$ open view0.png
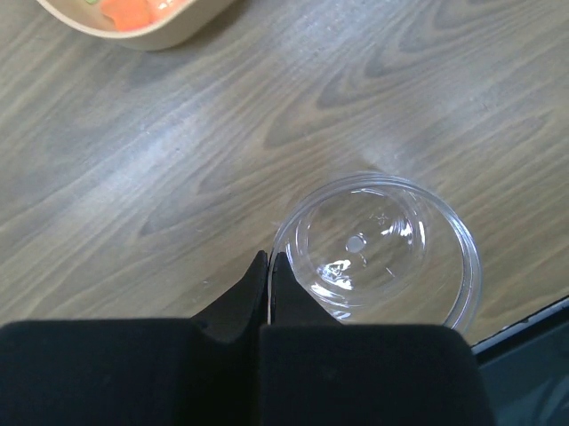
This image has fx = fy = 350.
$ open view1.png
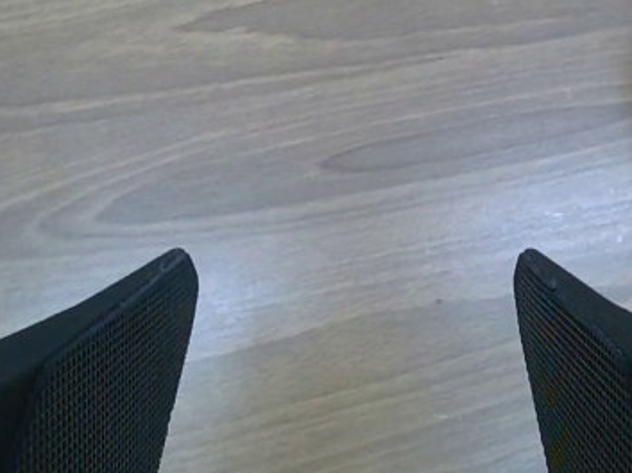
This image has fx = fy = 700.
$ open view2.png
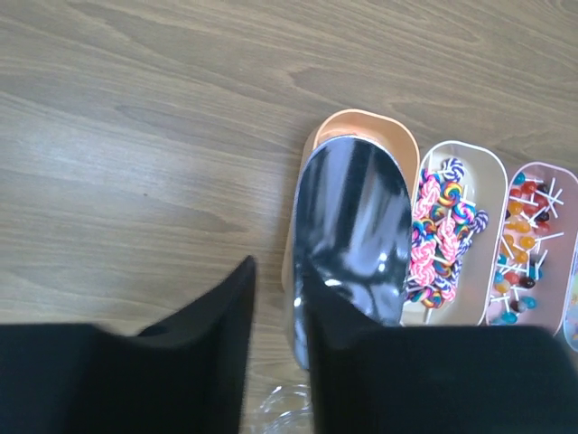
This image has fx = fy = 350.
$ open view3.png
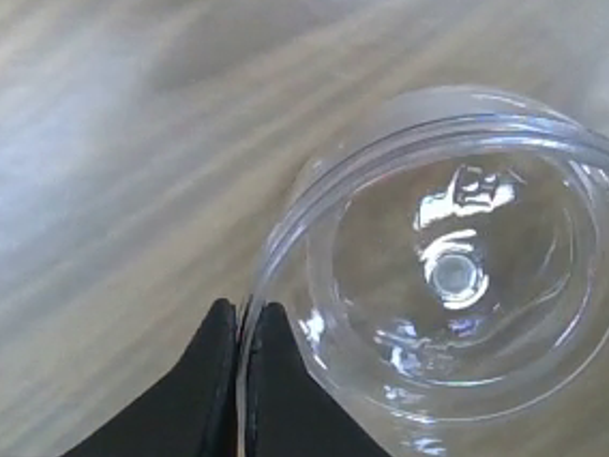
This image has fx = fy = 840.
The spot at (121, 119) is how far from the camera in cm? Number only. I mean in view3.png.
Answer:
20.6
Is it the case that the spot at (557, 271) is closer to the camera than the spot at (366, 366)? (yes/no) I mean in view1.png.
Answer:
yes
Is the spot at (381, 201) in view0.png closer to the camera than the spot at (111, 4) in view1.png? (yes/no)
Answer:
yes
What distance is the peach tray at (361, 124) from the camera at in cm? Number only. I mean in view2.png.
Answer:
33.1
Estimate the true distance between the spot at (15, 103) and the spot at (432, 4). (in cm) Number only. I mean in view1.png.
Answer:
18.7
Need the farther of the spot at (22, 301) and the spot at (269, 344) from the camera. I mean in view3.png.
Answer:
spot at (22, 301)
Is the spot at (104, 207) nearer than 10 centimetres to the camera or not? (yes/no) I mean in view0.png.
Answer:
no
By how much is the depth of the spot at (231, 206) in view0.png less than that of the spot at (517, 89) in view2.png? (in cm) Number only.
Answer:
19.5
